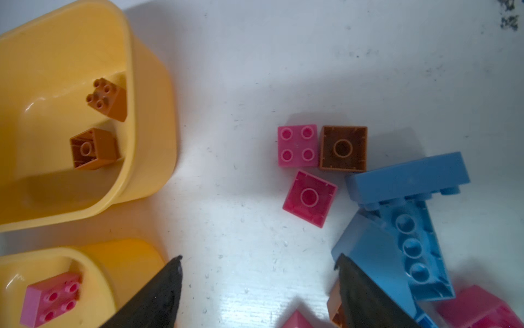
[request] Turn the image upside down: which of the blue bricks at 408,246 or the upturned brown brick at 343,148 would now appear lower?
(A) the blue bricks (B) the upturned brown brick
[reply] (B)
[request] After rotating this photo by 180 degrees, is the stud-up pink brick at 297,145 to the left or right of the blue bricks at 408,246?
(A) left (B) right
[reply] (B)
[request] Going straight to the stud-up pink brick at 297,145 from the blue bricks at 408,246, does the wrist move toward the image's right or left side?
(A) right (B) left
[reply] (B)
